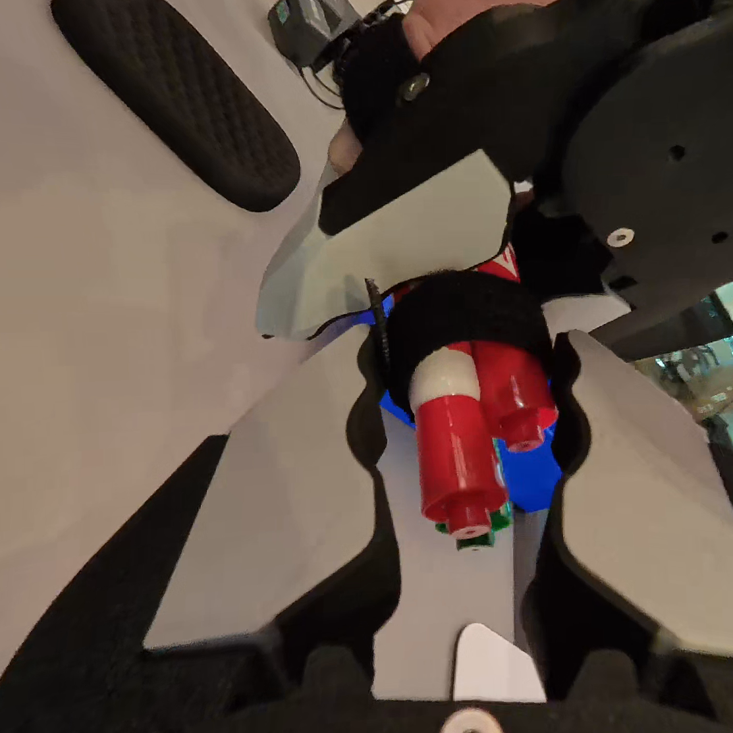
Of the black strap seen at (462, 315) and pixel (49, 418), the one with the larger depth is pixel (49, 418).
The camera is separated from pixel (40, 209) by 13 inches.
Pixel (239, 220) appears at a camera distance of 17 inches.
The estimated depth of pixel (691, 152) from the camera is 4 inches.
